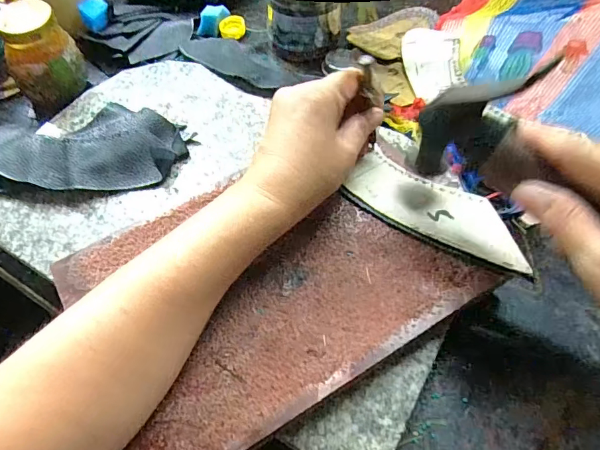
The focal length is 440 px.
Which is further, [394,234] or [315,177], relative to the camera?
[394,234]

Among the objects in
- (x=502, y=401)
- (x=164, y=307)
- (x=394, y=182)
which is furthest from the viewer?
(x=394, y=182)

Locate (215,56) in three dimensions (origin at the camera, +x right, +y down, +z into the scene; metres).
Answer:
(-0.096, -0.188, 0.490)

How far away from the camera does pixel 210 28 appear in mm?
520

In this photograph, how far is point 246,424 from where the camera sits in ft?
0.816

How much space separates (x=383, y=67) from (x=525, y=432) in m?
0.362

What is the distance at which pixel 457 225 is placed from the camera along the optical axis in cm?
32.4

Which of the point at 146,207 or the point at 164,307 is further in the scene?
the point at 146,207

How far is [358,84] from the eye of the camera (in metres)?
0.310

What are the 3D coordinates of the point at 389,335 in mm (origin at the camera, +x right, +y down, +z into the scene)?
(54, 69, 281)

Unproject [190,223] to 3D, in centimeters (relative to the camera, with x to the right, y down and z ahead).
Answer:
(-6.8, -0.1, 26.7)

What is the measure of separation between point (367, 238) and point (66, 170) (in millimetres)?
257

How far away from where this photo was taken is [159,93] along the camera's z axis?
0.443m

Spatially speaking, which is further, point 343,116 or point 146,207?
point 146,207

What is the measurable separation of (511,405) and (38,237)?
0.366 meters

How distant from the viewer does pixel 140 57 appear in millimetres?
487

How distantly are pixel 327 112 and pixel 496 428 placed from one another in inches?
8.82

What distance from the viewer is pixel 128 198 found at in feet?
1.204

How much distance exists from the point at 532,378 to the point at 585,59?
281 mm

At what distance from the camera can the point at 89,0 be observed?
1.655 feet

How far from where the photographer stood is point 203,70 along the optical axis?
0.466 m

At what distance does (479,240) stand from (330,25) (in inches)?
11.83

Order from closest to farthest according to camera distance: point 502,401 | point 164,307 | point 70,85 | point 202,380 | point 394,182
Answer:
point 164,307, point 202,380, point 502,401, point 394,182, point 70,85
